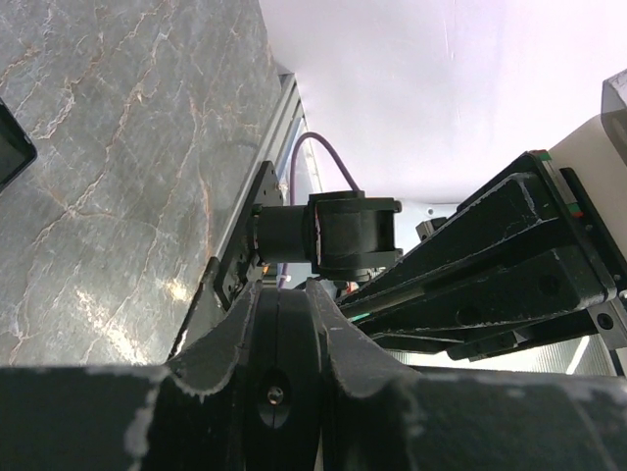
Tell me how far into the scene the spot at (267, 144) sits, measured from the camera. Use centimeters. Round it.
54 cm
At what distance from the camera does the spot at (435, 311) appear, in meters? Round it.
0.18 m
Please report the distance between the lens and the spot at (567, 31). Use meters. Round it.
0.56 m
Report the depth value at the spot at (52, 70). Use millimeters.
214 mm
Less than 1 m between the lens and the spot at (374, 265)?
yes
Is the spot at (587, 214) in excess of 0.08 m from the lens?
yes
